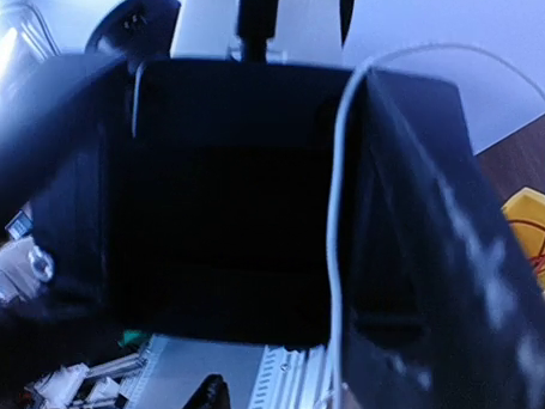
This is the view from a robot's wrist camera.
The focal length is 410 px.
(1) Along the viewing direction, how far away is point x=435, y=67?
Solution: 22.6 in
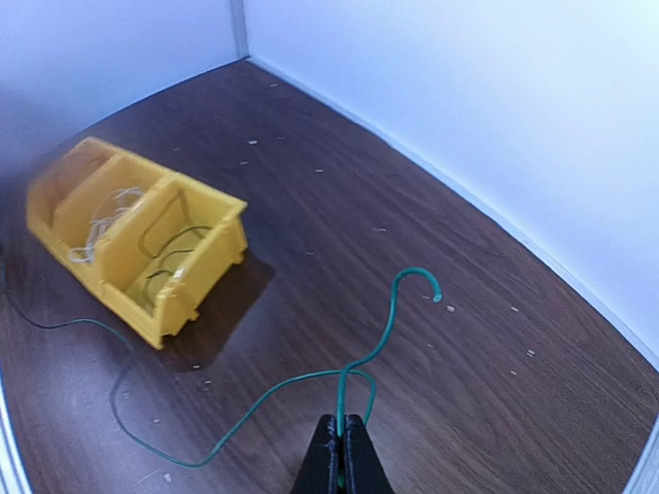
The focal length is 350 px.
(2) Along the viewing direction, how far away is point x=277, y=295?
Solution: 15.6 in
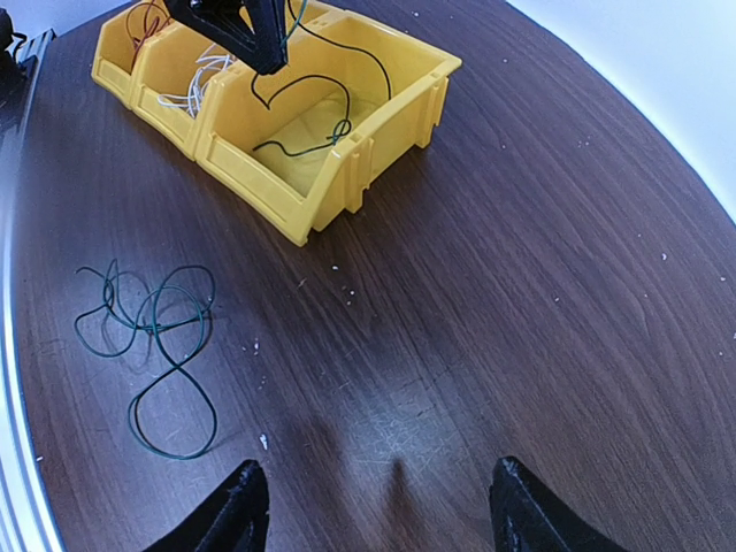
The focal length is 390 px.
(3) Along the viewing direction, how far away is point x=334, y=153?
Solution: 8.5 in
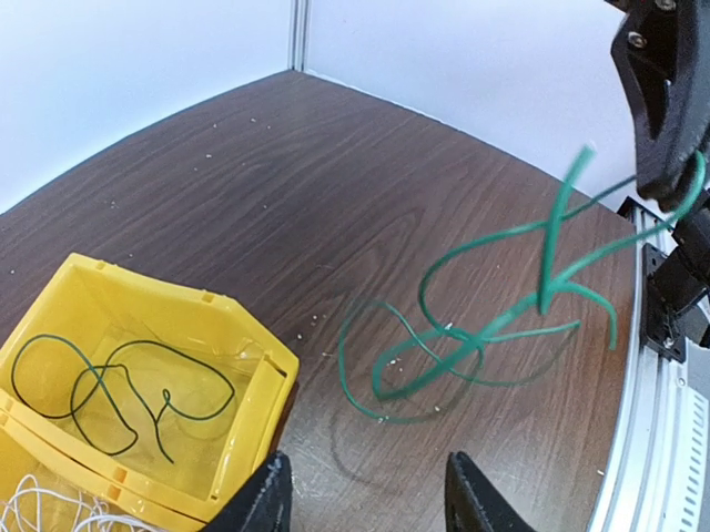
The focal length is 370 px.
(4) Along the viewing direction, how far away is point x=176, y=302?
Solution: 8.2 in
